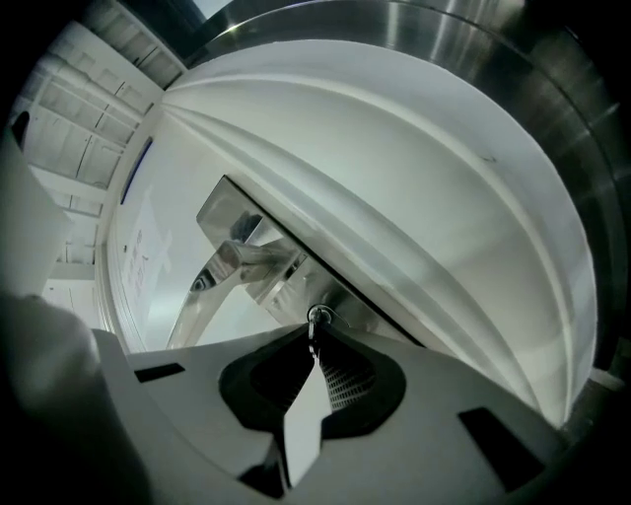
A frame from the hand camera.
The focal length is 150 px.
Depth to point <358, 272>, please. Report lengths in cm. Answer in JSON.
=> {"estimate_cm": 11.9}
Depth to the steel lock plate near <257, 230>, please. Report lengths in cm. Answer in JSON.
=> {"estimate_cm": 12.9}
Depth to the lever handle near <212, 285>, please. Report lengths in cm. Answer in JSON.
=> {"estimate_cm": 7.6}
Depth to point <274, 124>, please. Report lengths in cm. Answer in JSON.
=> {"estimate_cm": 10.5}
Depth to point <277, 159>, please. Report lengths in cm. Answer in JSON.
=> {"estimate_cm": 10.8}
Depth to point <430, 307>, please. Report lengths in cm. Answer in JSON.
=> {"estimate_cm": 8.1}
